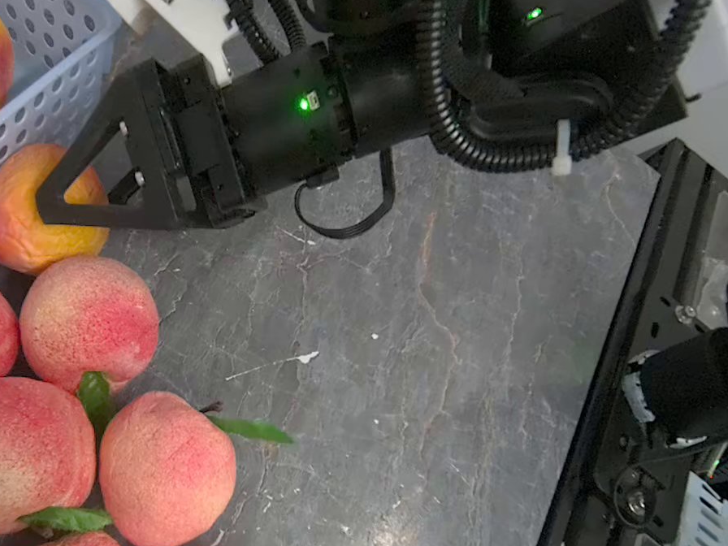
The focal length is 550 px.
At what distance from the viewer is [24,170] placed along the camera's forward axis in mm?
255

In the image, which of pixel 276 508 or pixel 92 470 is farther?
pixel 276 508

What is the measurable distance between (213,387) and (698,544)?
36.3 centimetres

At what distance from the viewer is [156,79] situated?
0.759ft

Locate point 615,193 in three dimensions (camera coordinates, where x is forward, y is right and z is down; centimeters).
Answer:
(60.0, 22.3, -6.4)

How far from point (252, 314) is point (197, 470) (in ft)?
0.455

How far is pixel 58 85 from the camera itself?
0.926 feet

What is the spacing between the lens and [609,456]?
43.1 centimetres

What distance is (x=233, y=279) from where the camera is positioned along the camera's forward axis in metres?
0.359

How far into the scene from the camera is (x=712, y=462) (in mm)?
486

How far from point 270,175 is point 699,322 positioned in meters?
0.437

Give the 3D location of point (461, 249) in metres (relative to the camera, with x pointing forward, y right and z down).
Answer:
(0.471, 0.070, -0.014)

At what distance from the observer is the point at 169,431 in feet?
0.751

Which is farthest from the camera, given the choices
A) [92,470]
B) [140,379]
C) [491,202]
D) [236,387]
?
[491,202]

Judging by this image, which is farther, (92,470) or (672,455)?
(672,455)

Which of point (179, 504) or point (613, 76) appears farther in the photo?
point (613, 76)

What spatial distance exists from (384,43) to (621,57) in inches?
3.51

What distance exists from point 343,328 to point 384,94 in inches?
6.32

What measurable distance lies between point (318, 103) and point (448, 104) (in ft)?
0.187

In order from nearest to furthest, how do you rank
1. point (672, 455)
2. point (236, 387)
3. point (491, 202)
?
point (236, 387) < point (672, 455) < point (491, 202)

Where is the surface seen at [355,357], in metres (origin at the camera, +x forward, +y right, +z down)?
(0.377, -0.009, 0.055)

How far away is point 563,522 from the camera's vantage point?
15.61 inches

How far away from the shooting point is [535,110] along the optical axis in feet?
0.821
